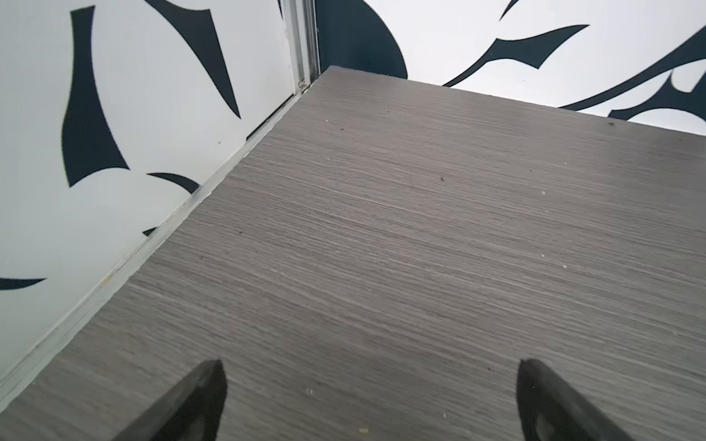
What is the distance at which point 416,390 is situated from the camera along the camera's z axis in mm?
167

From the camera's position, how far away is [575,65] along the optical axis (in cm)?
35.4

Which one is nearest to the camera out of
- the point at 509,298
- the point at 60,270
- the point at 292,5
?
the point at 509,298

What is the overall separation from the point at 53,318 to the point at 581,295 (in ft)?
1.269

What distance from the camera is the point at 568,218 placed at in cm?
24.5

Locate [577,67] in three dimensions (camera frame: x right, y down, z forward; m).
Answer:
(0.277, -0.176, 0.355)

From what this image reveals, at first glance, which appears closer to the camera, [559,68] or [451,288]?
[451,288]

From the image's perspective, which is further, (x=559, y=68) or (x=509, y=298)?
(x=559, y=68)

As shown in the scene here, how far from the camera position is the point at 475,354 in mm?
178

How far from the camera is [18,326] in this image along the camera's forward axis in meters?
0.232

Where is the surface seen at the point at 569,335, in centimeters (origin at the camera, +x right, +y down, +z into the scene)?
(13.2, 6.5, 18.4)

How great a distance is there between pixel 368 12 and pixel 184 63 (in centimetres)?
24.3

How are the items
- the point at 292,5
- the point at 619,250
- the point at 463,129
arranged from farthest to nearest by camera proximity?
1. the point at 292,5
2. the point at 463,129
3. the point at 619,250

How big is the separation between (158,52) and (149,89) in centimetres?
3.1

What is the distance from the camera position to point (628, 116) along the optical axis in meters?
0.367

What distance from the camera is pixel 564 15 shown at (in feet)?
1.074

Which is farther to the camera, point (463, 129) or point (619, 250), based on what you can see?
point (463, 129)

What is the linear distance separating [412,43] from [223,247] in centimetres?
34.8

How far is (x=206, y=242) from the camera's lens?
0.234 metres

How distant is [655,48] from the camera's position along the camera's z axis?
12.45 inches

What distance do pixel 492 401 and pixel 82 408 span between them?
21.1 cm

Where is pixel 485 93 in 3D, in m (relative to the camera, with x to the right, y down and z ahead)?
(0.185, -0.167, 0.411)

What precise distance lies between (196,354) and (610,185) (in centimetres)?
35.5
